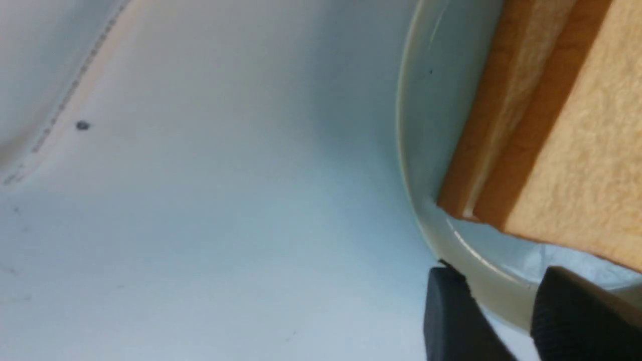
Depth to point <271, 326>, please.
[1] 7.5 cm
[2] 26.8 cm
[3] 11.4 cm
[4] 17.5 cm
[4]
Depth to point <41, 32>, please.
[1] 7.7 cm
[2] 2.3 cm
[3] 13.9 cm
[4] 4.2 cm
[3]
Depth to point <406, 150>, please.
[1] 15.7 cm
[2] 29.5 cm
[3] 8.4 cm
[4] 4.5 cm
[1]
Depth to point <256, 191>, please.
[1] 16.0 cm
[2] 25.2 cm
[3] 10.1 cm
[1]
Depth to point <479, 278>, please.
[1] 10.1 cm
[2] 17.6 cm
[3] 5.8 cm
[2]
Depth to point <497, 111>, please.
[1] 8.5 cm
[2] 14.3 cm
[2]
